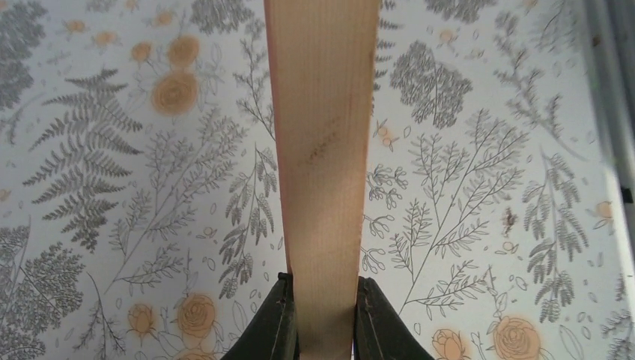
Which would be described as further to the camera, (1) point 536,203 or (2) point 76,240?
(2) point 76,240

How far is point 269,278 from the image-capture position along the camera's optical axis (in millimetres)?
219

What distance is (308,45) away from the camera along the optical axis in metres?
0.05

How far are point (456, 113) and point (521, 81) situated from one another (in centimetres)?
5.5

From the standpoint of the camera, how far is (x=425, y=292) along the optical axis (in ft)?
0.68

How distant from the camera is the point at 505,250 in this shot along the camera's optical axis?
20.8 centimetres

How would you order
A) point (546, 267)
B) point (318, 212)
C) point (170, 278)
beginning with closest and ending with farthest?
point (318, 212)
point (546, 267)
point (170, 278)

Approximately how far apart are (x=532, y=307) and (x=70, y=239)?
0.33m

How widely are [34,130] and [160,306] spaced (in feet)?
0.63

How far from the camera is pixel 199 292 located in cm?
22.2

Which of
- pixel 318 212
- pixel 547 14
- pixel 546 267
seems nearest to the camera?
pixel 318 212

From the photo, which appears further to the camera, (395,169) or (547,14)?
(547,14)

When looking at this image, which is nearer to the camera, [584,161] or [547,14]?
[584,161]

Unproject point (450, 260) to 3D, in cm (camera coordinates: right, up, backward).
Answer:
(8.6, -5.3, -21.0)

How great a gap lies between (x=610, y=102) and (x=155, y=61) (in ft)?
1.17

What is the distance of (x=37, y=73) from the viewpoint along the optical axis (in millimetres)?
290

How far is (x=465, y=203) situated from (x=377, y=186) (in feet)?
0.20

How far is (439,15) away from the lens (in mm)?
261

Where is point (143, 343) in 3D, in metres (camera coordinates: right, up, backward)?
(-0.118, -0.110, -0.216)

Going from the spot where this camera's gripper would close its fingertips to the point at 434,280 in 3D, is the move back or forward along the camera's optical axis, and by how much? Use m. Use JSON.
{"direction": "forward", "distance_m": 0.113}

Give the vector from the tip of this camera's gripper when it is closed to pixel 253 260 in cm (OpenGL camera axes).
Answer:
(-4.7, -2.2, -12.9)

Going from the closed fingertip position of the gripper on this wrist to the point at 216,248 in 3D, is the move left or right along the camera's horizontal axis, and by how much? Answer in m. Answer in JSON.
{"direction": "left", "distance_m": 0.074}

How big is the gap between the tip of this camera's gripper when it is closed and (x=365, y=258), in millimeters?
126

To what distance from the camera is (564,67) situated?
23.8cm

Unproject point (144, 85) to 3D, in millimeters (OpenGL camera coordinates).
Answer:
(-148, 80, -274)

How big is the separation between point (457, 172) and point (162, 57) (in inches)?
10.17

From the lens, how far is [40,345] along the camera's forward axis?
223mm
